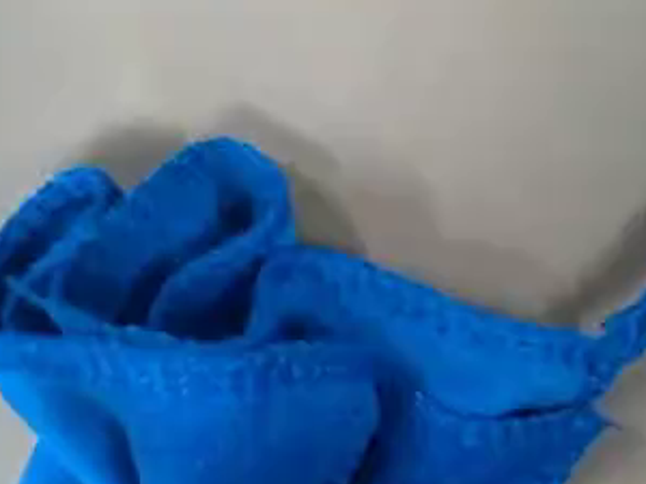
**Question:** Nearer to camera: point x=203, y=63, or the bunched blue dishcloth at pixel x=173, y=420? Use a full sentence.
**Answer:** Between point x=203, y=63 and the bunched blue dishcloth at pixel x=173, y=420, the lens is nearest to the bunched blue dishcloth at pixel x=173, y=420.

**Question:** closest to cam between point x=89, y=467 and point x=326, y=233? Use a full sentence.
**Answer:** Checking point x=89, y=467 against point x=326, y=233, the one with less depth is point x=89, y=467.

**Question:** What distance is point x=69, y=426 from the camera at? A rough figure will do. Use a full sentence.
**Answer:** In camera coordinates, point x=69, y=426 has a depth of 116 mm.

**Question:** Is point x=563, y=216 more than 57 mm from where the picture was taken? Write 1 for yes and 0 for no.
**Answer:** 1

**Question:** Does point x=67, y=242 lie beyond 200 mm of the camera? Write 1 for yes and 0 for no.
**Answer:** 0

